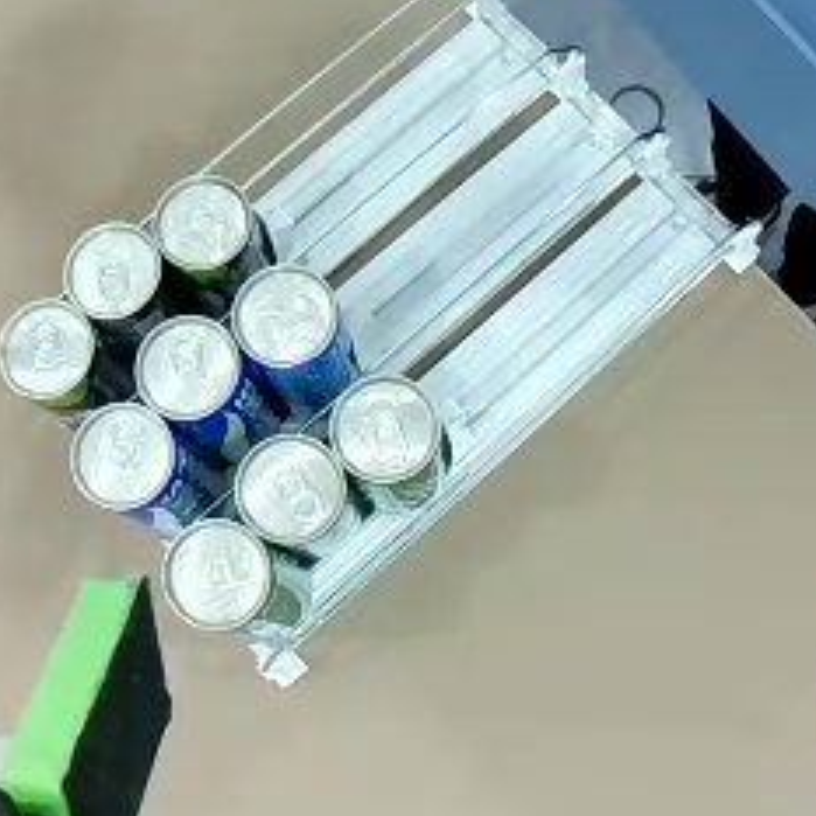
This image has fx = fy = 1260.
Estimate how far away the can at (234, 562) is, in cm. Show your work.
Actual size ≈ 4.9 cm
Edge pixels: (234, 523), (234, 628)
Apparent size = 628 − 523 = 105 px
Depth = focal length × actual size ÷ apparent size = 1260 × 4.9 ÷ 105 = 58.8 cm
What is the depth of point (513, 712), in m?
0.676
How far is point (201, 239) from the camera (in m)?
0.631
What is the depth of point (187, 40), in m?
0.808
